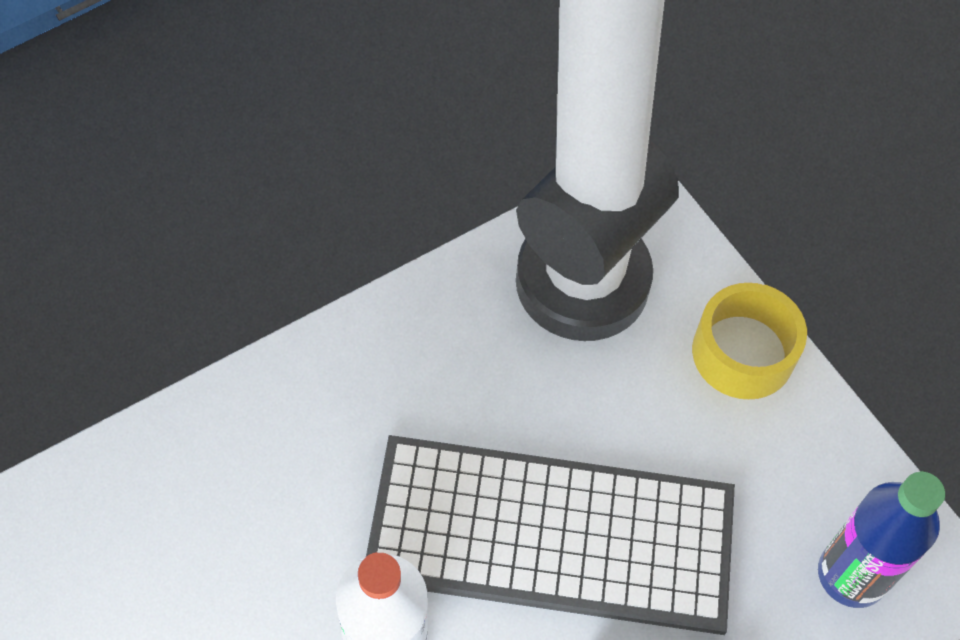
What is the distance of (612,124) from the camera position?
1014 mm

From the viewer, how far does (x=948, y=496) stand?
74.61 inches

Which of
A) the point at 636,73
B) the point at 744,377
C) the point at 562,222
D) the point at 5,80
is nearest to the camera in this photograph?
the point at 636,73

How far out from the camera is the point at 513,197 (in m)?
2.111

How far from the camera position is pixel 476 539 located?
1137 mm

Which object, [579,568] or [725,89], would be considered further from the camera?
[725,89]

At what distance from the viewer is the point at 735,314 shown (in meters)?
1.259

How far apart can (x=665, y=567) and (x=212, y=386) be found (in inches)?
16.75

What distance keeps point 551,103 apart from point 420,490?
1169 millimetres

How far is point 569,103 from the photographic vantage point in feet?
3.323

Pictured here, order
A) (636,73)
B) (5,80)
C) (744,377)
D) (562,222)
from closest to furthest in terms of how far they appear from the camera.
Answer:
(636,73), (562,222), (744,377), (5,80)

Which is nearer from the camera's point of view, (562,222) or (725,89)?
(562,222)

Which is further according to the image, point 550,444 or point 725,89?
point 725,89

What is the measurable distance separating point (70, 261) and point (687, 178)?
95.0 centimetres

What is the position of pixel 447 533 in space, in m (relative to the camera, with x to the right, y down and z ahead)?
(-0.027, 0.178, 1.139)

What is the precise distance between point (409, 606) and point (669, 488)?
0.950ft

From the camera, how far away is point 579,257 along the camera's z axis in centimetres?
113.2

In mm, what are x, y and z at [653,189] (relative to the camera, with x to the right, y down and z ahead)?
(144, -108, 1129)

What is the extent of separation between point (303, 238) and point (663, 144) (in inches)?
23.20

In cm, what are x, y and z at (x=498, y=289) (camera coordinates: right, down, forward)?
(1.7, -2.8, 127.0)

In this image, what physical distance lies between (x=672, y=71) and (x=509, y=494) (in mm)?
1254

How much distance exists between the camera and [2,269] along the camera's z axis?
6.624 ft

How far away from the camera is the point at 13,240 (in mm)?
2044
